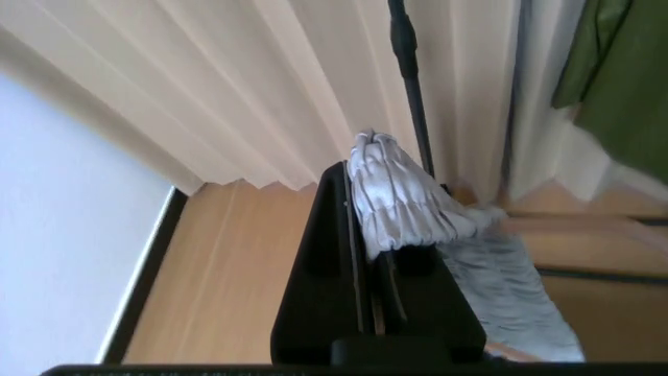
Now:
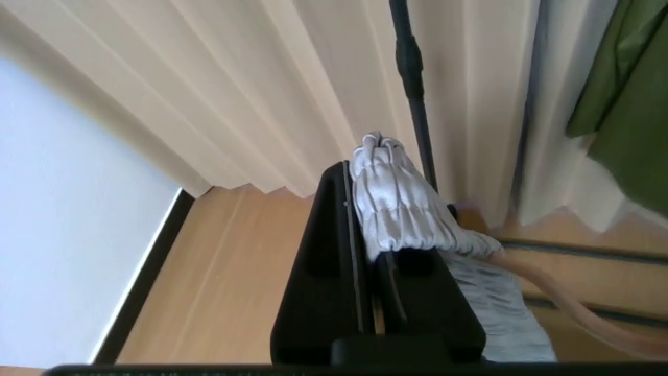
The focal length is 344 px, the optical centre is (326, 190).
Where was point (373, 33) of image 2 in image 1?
[362, 18]
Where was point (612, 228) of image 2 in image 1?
[598, 195]
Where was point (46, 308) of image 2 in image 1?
[48, 315]
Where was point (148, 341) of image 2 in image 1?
[154, 337]
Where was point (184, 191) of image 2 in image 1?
[177, 189]
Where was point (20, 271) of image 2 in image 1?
[18, 279]
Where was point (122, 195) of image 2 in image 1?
[116, 197]
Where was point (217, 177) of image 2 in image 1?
[210, 173]
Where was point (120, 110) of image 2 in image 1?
[108, 110]
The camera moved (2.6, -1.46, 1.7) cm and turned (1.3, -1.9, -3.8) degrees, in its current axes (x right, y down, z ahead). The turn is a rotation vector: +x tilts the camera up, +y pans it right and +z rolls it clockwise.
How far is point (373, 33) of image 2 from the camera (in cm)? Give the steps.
In image 1: (362, 18)
Lens distortion: small
Without the rotation = (362, 18) rotated by (-1.3, 1.9, 3.8) degrees = (384, 30)
Parallax in x = 384 - 373 = 11 px
Pixels from centre = 384 - 326 = 58 px
Depth = (focal length * move right - pixels from centre * move ahead) / parallax = (344 * 2.6 - 58 * 1.7) / 11 = (894.4 - 98.6) / 11 = 795.8 / 11 = 72.3 cm
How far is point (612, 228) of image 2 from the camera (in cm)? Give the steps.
In image 1: (598, 195)
Lens distortion: small
Without the rotation = (598, 195) rotated by (-1.3, 1.9, 3.8) degrees = (616, 222)
Parallax in y = 222 - 228 = -6 px, too small to triangulate
Estimated depth: about 98.2 cm
